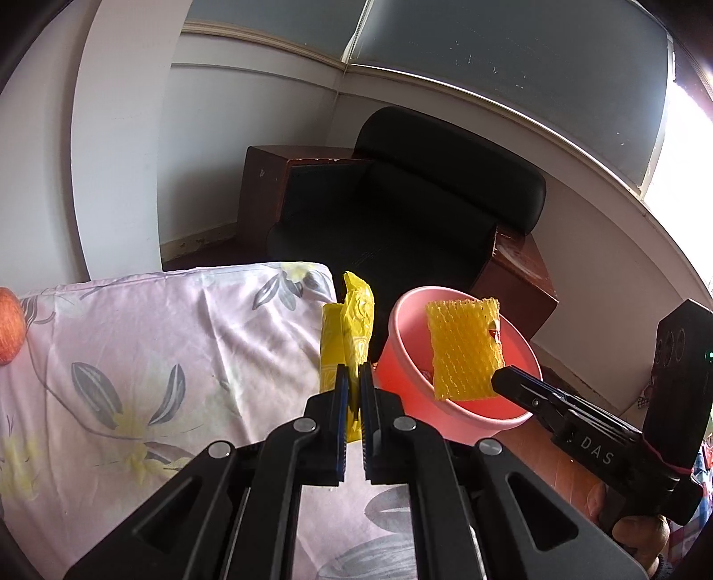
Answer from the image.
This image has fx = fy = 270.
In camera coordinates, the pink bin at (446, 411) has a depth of 9.0 in.
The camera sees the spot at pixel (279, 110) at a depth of 39.5 in.
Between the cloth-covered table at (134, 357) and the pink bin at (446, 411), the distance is 11.8 in.
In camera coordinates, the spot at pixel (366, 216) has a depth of 37.8 in.
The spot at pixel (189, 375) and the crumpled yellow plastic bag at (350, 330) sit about 6.9 in from each other.
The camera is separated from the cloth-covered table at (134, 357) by 7.8 in.
